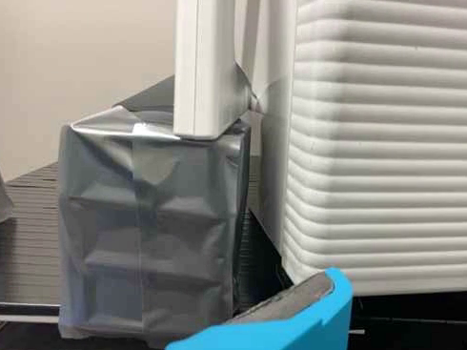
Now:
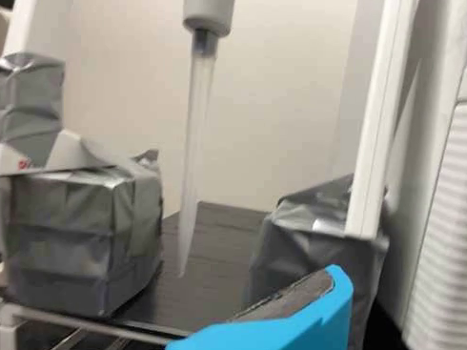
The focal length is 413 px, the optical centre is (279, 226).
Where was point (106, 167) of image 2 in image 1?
out of view
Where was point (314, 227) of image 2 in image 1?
[133, 132]
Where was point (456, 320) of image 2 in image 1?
[332, 230]
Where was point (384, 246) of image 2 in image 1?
[235, 147]
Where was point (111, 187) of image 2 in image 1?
out of view
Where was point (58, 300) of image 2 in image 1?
out of view
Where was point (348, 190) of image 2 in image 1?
hidden
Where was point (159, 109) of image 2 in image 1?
[19, 43]
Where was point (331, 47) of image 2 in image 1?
out of view
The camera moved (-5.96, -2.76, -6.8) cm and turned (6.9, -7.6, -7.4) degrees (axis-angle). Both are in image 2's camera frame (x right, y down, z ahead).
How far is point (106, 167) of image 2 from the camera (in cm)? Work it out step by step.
In image 1: out of view, so can't triangulate
Depth: about 38.1 cm
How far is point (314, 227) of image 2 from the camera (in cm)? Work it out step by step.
In image 1: (133, 132)
Lens distortion: small
Without the rotation = (133, 132) rotated by (-6.9, 7.6, 7.4) degrees = (204, 172)
Shift in x = 204 - 314 = -110 px
Pixels from centre = 204 - 279 = -75 px
Depth = (focal length * move right - pixels from centre * move ahead) / shift = (413 * (-5.96) - (-75) * (-6.8)) / (-110) = (-2461.48 - 510) / (-110) = -2971.48 / (-110) = 27.0 cm
